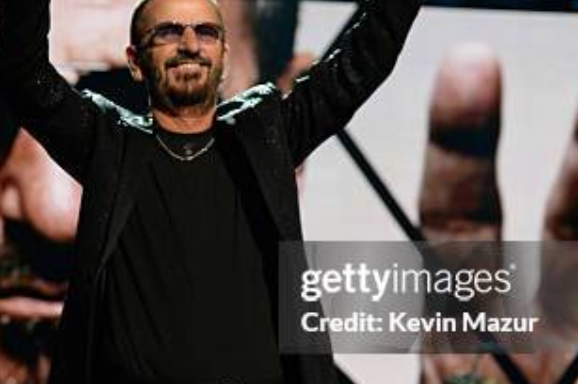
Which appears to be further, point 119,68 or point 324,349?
point 119,68

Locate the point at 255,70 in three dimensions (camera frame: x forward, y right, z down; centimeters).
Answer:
(926, -22, -78)

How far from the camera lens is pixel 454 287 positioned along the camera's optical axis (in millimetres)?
9199

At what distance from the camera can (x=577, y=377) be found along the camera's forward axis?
31.3ft

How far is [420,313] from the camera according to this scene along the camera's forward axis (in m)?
8.84

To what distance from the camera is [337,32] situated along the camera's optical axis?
936 cm

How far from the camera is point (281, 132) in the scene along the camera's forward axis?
2.59 meters

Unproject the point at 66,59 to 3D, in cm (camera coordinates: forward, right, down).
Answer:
(905, -140, -84)

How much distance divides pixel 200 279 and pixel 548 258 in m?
7.43

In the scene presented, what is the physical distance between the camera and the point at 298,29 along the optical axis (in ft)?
30.6

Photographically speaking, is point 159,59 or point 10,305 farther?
point 10,305

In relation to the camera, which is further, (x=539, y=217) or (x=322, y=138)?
(x=539, y=217)

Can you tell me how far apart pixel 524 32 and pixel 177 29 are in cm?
738

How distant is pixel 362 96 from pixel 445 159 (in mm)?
6919

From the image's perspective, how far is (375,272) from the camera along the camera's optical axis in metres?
9.12

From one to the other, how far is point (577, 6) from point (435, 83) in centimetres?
114

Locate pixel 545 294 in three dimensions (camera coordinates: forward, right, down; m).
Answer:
(9.60, 1.67, 0.67)

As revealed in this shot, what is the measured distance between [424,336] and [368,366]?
44 cm

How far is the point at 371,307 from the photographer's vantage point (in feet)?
28.2

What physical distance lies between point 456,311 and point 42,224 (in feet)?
8.69

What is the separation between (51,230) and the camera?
9.03 m
